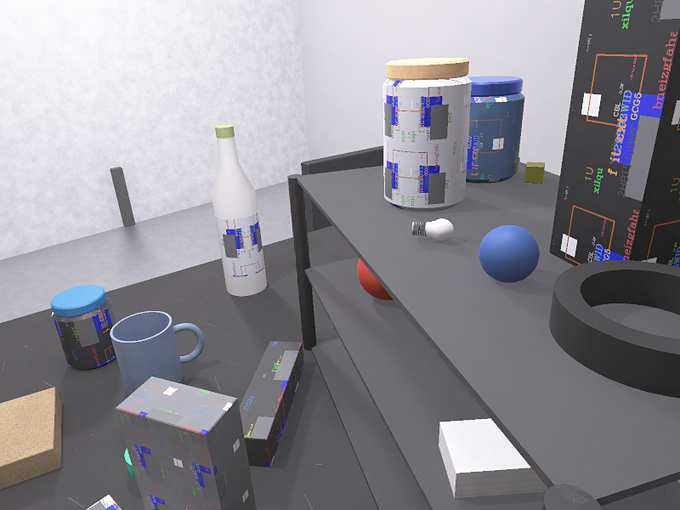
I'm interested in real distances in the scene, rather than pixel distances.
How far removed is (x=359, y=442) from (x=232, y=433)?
0.695ft

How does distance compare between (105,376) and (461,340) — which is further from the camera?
(105,376)

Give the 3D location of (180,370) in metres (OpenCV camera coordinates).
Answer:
(-0.223, 0.161, 0.680)

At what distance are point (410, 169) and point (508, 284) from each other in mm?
169

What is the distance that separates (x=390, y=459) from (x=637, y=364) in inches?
13.98

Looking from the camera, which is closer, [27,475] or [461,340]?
[461,340]

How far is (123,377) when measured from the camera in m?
0.65

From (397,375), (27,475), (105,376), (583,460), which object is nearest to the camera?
(583,460)

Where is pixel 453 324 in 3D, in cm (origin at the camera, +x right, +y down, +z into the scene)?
(6.9, 4.2, 29.6)

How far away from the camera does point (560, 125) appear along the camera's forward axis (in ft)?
8.67

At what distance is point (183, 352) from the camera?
2.439ft

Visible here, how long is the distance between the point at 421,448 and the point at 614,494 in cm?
20.4

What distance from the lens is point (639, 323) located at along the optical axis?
288 mm

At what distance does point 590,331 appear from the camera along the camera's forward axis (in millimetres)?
246

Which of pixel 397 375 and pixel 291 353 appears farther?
pixel 291 353

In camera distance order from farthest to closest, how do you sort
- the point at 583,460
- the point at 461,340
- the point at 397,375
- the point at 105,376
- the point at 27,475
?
the point at 105,376
the point at 27,475
the point at 397,375
the point at 461,340
the point at 583,460

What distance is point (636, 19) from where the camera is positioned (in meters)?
0.28

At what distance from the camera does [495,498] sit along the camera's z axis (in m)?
0.33

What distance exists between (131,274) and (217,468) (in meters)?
2.49

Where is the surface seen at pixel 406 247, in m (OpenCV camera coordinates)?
(0.055, -0.006, 0.405)

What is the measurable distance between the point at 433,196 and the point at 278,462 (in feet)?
1.10

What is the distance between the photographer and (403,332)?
522 mm

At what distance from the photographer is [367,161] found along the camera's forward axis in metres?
1.75
